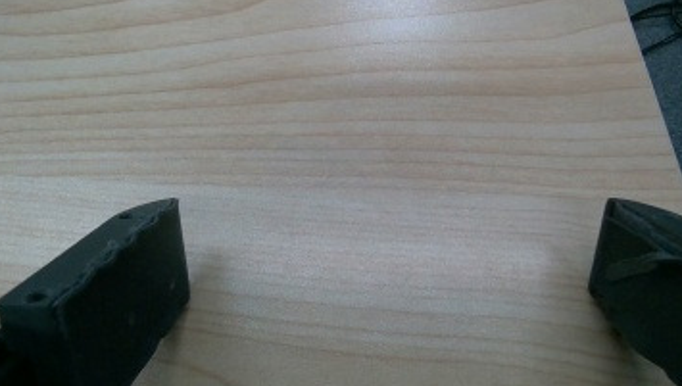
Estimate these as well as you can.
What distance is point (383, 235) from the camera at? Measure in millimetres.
103 mm.
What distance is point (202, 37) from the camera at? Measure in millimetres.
133 mm.
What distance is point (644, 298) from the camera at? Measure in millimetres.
71 mm.
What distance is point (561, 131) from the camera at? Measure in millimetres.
116 mm.
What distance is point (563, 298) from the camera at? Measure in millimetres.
96 mm.
